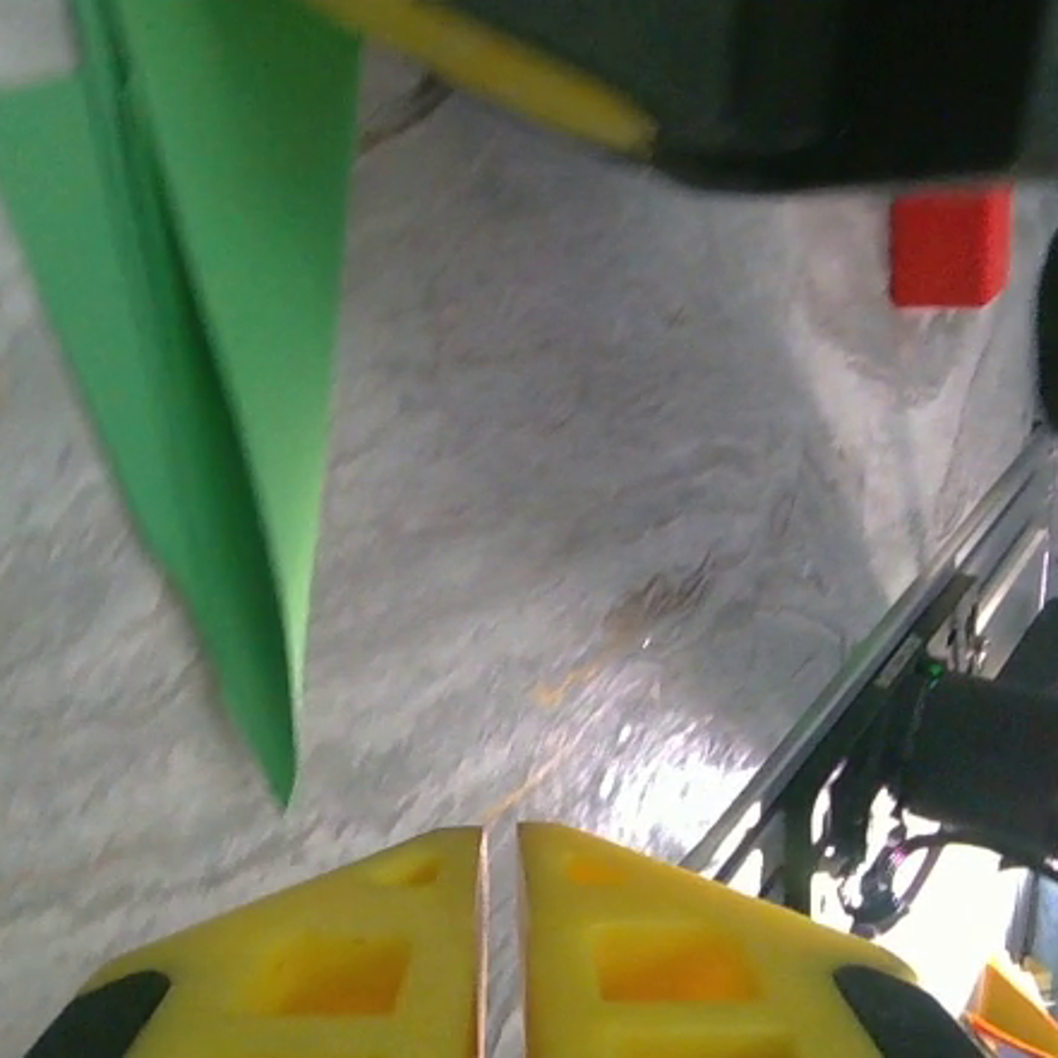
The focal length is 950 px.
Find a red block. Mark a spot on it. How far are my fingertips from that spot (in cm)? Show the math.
Where the fingertips would meet: pixel (497, 876), depth ≈ 9.3 cm
Red block: pixel (948, 238), depth ≈ 30.0 cm
Forward = object depth − fingertip depth = 30.0 − 9.3 = 20.7 cm
Right of the fingertips ≈ 14.8 cm
Down from the fingertips ≈ -12.6 cm
Total distance = √(forward² + right² + down²) = √(20.7² + 14.8² + (-12.6)²) = 28.4 cm
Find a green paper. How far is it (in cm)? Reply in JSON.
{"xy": [171, 178], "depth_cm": 11.5}
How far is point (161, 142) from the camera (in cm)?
11.3
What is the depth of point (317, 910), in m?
0.072
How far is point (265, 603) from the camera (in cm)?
13.4
